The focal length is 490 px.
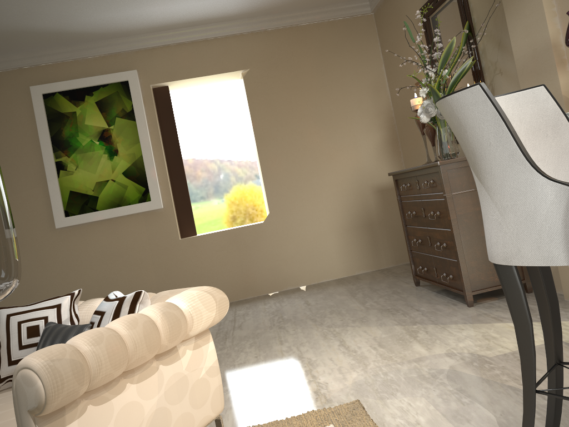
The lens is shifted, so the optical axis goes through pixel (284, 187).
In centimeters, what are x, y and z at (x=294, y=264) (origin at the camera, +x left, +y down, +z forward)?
(-9, 67, 426)

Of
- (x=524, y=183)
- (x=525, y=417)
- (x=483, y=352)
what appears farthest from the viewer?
(x=483, y=352)

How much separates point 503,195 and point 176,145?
140 inches

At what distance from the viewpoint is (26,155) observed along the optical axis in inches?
159

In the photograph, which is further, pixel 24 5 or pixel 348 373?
pixel 24 5

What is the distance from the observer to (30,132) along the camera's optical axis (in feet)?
13.3

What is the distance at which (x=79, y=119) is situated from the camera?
4.06 m

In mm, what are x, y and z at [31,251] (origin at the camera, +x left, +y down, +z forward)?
(2062, 525, 4009)

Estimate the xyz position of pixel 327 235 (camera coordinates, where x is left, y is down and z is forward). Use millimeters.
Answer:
(-377, 423, 4303)

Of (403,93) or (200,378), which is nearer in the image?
(200,378)

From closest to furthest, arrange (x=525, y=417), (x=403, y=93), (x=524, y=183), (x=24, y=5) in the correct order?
(x=524, y=183) < (x=525, y=417) < (x=24, y=5) < (x=403, y=93)

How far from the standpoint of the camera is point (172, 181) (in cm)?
428

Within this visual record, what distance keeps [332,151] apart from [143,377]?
327 cm

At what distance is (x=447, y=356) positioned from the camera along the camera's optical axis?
205 centimetres

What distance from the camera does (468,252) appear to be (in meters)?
2.69

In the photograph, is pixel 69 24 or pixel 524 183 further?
pixel 69 24

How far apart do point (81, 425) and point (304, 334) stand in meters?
1.80

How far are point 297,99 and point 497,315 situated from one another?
2534mm

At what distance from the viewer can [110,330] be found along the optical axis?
118cm

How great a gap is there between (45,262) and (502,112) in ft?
12.8

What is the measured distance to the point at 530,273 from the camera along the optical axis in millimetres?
1280

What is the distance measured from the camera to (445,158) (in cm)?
276

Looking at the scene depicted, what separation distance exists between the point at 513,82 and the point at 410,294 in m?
1.44
